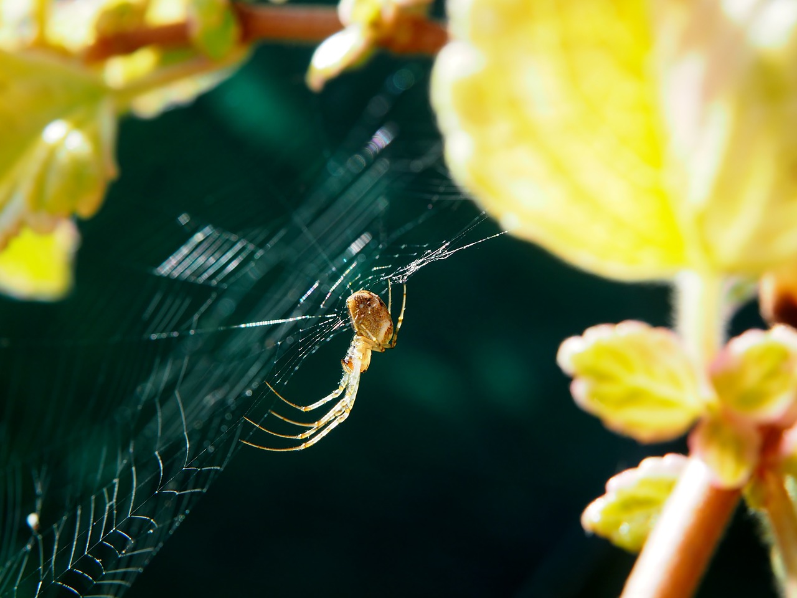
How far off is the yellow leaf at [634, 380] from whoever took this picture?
Looks like 0.091 m.

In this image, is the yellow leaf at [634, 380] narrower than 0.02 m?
yes

